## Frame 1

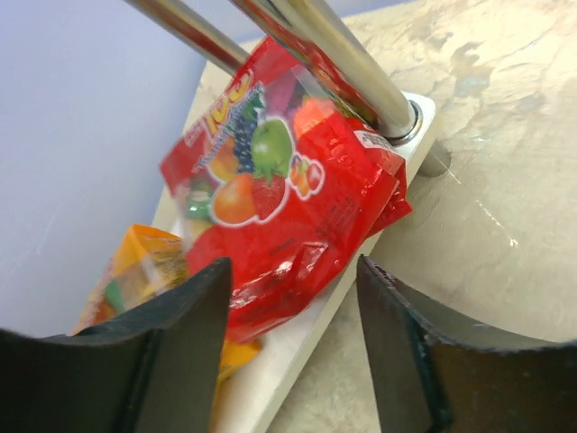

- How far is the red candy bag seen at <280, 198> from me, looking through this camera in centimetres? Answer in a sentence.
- The distance between the camera and the red candy bag seen at <280, 198> comes out to 19.1 centimeters.
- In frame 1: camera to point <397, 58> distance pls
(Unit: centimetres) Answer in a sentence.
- The depth of point <397, 58> is 31.1 centimeters.
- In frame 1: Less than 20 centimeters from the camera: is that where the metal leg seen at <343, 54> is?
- yes
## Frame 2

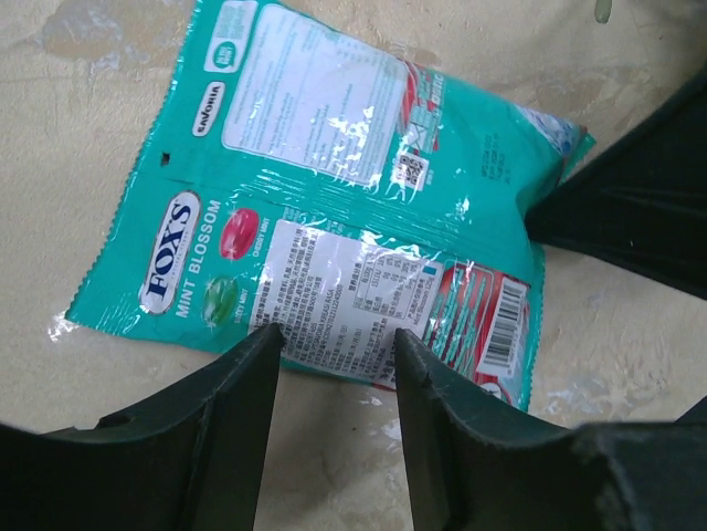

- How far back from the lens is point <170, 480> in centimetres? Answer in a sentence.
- The depth of point <170, 480> is 6.2 centimeters.
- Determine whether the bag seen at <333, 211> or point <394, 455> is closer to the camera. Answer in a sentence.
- Of the bag seen at <333, 211> and point <394, 455>, the one in front from the camera's view is the bag seen at <333, 211>.
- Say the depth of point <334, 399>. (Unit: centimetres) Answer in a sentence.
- From the viewpoint of this photo, point <334, 399> is 16.9 centimeters away.
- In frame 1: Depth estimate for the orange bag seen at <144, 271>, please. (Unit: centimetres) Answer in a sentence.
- The camera sees the orange bag seen at <144, 271> at a depth of 25.2 centimeters.
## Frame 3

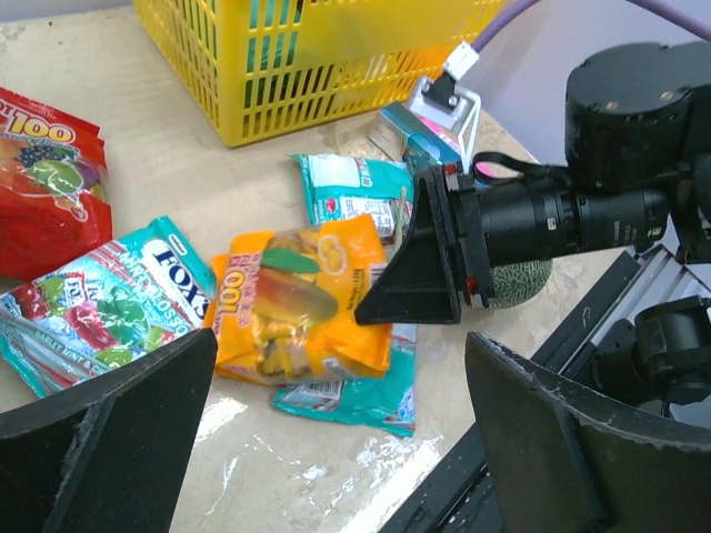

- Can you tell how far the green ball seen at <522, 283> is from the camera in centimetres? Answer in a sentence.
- The green ball seen at <522, 283> sits 43.1 centimeters from the camera.
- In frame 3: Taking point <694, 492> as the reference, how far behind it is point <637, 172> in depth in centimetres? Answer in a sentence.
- The depth offset of point <637, 172> relative to point <694, 492> is 17.5 centimeters.
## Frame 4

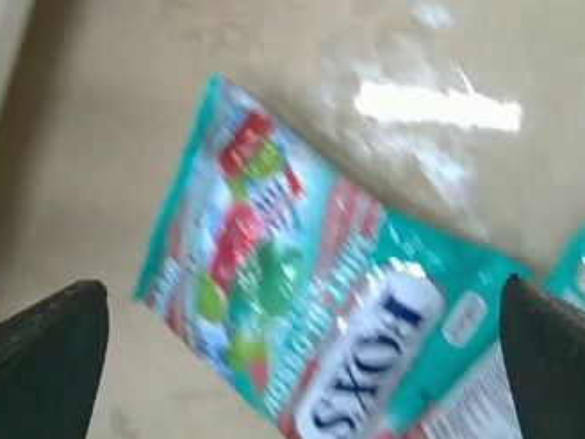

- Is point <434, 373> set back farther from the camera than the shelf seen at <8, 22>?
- no
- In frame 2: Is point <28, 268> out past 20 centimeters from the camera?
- no
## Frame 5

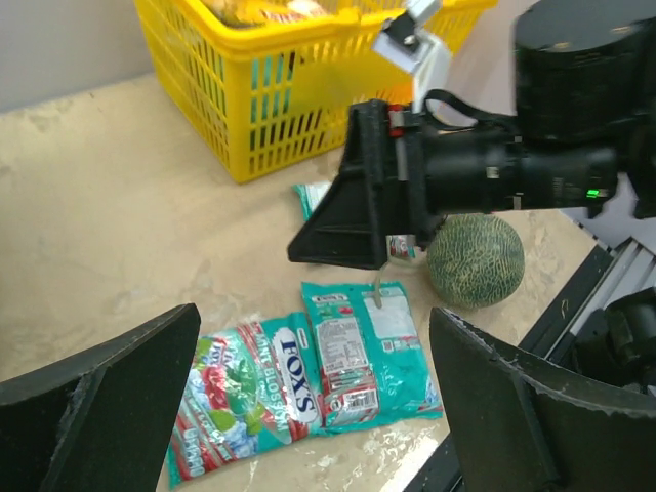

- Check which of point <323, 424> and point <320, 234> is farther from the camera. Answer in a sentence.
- Looking at point <323, 424> and point <320, 234>, the one further back is point <323, 424>.
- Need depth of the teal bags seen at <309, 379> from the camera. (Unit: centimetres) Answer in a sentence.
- Seen from the camera, the teal bags seen at <309, 379> lie at a depth of 42.1 centimeters.
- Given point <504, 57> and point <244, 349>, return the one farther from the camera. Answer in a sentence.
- Comparing how far point <504, 57> and point <244, 349> are from the camera, the farther is point <504, 57>.
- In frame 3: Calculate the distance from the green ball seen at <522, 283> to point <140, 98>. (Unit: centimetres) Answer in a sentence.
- The distance from the green ball seen at <522, 283> to point <140, 98> is 49.0 centimeters.
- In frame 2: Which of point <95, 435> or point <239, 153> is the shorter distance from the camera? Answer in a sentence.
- Looking at point <95, 435> and point <239, 153>, what sits nearer the lens is point <95, 435>.
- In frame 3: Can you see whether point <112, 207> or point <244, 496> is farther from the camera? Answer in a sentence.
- Measured from the camera, the farther of point <112, 207> and point <244, 496> is point <112, 207>.
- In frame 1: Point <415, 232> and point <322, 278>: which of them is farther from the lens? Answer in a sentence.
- Of the two, point <415, 232> and point <322, 278>, the farther is point <415, 232>.
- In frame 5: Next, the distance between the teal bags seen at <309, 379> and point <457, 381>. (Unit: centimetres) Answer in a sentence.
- A straight line from the teal bags seen at <309, 379> to point <457, 381> would be 32.8 centimeters long.
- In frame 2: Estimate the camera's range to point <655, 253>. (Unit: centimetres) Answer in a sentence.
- The range from the camera to point <655, 253> is 13.8 centimeters.
